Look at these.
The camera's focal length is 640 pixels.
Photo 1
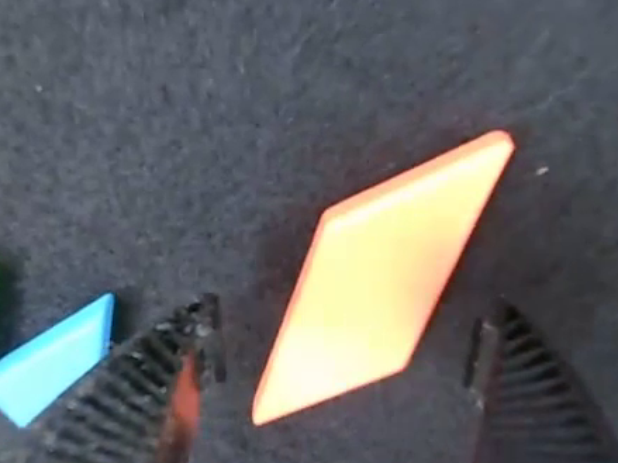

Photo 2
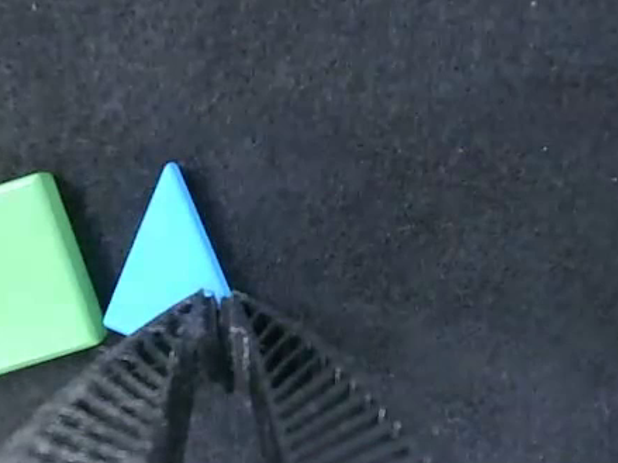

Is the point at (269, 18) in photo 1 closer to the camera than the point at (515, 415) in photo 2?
yes
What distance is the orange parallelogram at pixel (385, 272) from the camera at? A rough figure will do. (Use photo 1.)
5 inches
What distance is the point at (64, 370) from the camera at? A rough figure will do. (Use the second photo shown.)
5 inches
